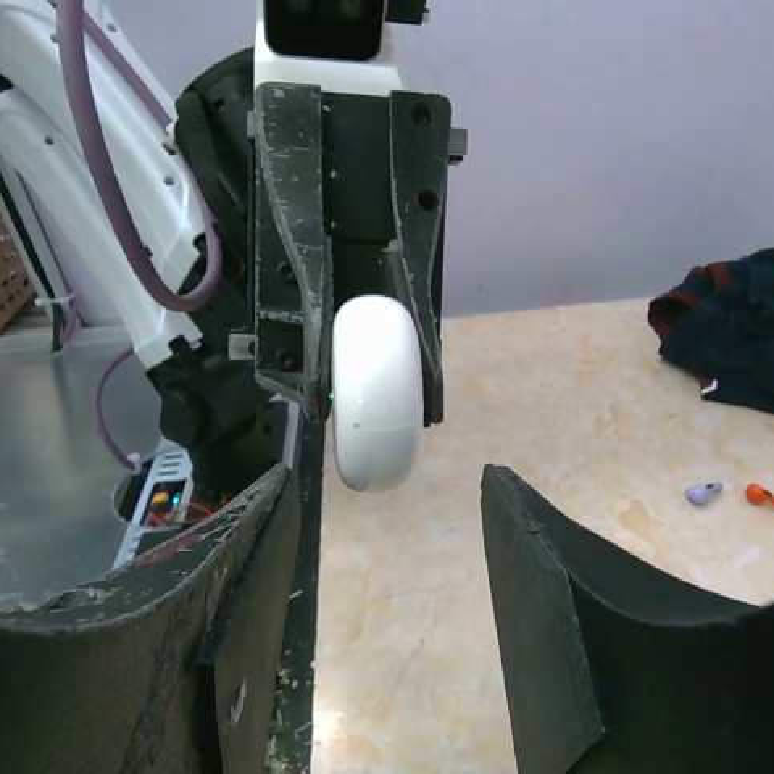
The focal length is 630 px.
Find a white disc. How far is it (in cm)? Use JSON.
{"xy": [376, 358], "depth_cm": 14.0}
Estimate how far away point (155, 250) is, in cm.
36.7
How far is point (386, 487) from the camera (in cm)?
14.3
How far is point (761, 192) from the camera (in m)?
0.74
